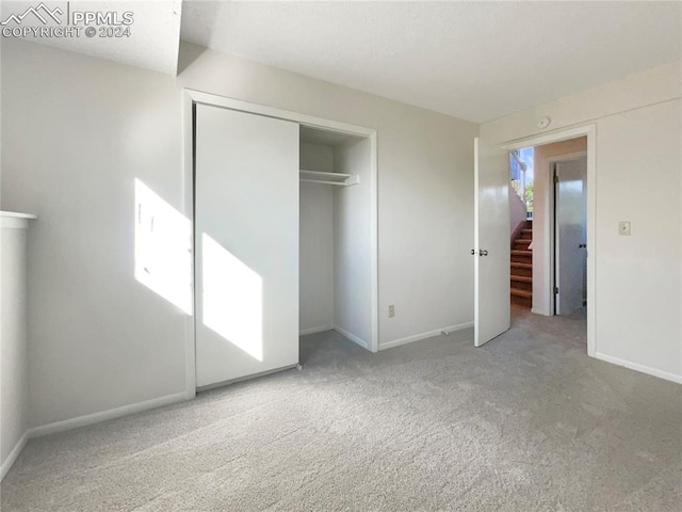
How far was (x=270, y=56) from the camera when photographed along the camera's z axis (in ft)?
6.99

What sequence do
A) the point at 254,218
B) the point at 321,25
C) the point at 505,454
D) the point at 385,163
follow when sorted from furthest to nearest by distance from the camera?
the point at 385,163 > the point at 254,218 > the point at 321,25 > the point at 505,454

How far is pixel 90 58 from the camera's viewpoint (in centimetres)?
173

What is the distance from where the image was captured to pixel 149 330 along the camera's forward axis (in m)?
1.91

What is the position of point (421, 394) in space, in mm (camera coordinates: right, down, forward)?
(543, 931, 2057)

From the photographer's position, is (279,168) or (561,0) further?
(279,168)

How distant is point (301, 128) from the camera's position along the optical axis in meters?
2.69

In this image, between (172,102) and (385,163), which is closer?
(172,102)

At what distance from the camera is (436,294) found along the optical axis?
3.24 metres

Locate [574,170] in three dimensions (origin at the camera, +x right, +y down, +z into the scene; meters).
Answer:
(3.13, -1.15, 4.08)

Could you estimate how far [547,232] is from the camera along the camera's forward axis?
3.96 metres

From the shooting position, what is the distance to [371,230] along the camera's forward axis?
9.21ft

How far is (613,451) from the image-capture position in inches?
58.7

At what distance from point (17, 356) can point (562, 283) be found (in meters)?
5.17

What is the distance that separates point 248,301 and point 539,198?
3941 mm

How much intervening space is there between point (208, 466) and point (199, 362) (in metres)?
0.77

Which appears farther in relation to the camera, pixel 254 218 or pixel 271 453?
pixel 254 218

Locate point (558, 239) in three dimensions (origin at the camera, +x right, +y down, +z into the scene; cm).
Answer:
(283, -21, 396)

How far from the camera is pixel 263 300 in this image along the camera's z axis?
2277 mm

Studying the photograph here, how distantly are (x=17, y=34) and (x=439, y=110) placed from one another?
3.10 metres

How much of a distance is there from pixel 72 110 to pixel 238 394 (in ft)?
6.42

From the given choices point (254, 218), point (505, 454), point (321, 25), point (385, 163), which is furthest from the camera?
point (385, 163)

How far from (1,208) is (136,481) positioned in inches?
59.1
